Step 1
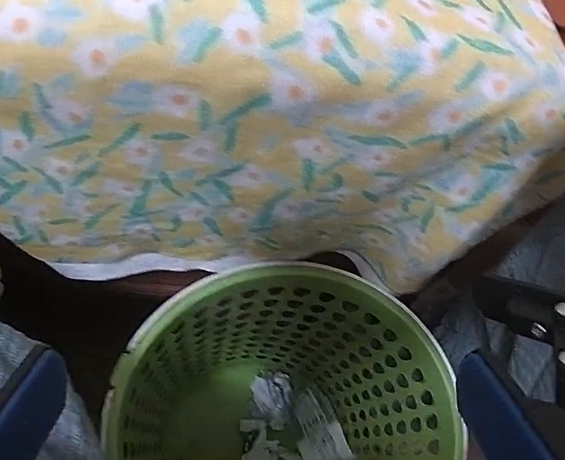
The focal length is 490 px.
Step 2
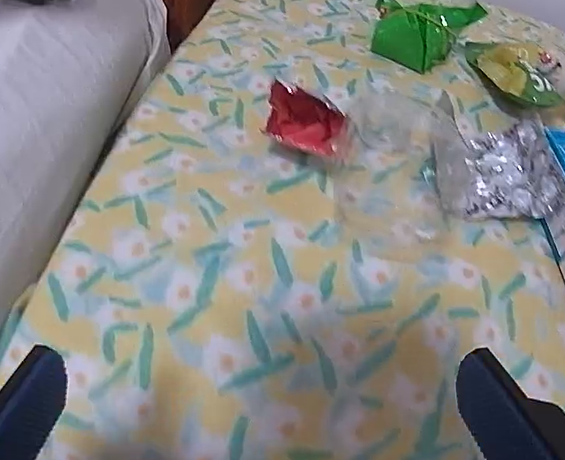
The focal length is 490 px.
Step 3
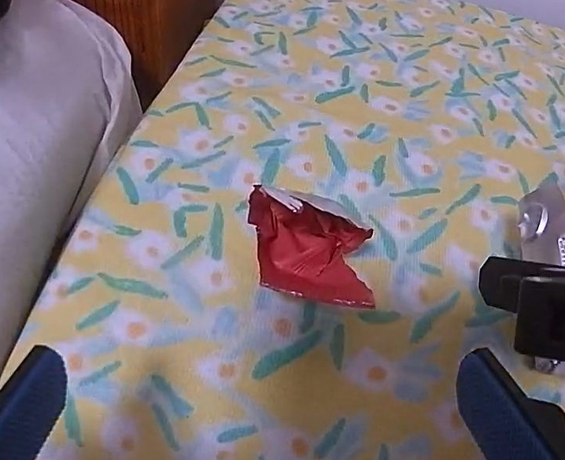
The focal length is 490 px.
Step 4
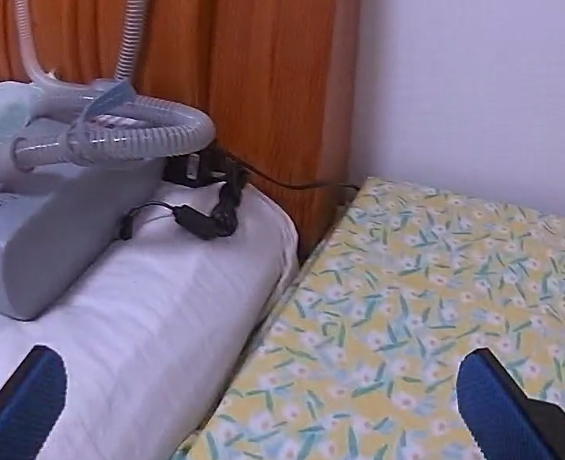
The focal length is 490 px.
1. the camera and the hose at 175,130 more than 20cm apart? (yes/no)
yes
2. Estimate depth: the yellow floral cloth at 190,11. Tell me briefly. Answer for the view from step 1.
I'd say 16.8cm.
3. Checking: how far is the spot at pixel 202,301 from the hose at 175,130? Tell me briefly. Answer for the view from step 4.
I get 14.6cm.
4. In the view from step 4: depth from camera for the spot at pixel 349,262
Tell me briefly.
That's 50.2cm.
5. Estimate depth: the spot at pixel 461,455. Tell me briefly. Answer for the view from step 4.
About 31.7cm from the camera.
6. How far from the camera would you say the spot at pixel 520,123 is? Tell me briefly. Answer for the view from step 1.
Depth: 21.0cm.
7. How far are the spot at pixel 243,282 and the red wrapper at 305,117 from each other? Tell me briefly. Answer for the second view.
Roughly 9.8cm.
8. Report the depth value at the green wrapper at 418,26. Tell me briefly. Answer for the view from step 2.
That's 33.2cm.
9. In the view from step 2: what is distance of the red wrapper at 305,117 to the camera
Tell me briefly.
Approximately 25.6cm.
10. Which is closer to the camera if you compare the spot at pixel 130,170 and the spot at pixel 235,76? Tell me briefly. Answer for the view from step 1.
The spot at pixel 235,76 is closer.
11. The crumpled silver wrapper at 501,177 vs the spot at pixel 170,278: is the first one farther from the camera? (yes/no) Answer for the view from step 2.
yes
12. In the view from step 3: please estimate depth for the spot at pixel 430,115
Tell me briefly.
I'd estimate 26.9cm.
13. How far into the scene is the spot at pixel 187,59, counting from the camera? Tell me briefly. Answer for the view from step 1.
The depth is 17.7cm.
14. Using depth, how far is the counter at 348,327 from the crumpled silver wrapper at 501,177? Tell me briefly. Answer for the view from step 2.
Somewhere around 14.7cm.
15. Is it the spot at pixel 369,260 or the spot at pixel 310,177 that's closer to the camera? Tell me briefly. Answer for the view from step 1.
Should be the spot at pixel 310,177.
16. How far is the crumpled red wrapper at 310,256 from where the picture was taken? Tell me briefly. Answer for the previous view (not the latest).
It's about 16.7cm away.
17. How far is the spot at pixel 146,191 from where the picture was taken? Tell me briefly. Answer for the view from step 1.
Depth: 25.0cm.
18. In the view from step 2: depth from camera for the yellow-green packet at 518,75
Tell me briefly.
The camera is 32.4cm from the yellow-green packet at 518,75.
